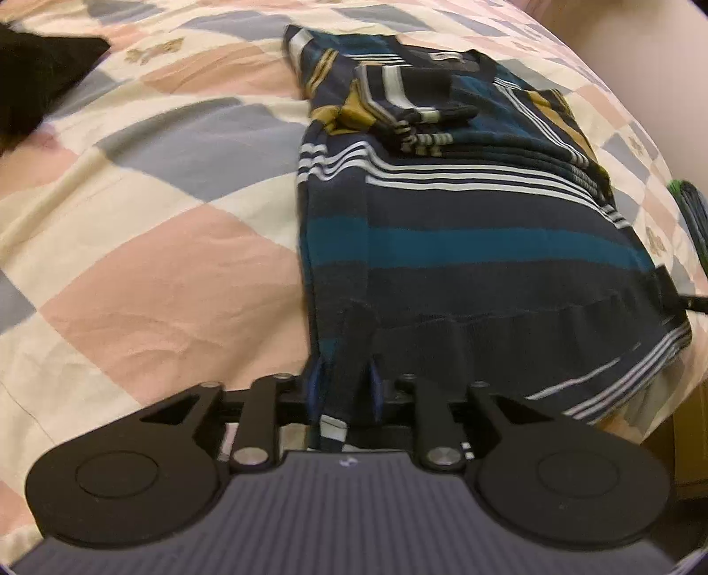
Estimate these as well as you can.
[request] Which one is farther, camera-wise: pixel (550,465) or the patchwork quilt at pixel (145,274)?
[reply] the patchwork quilt at pixel (145,274)
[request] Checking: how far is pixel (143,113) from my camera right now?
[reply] 22.2 cm
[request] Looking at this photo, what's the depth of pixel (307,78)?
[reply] 28.6 cm
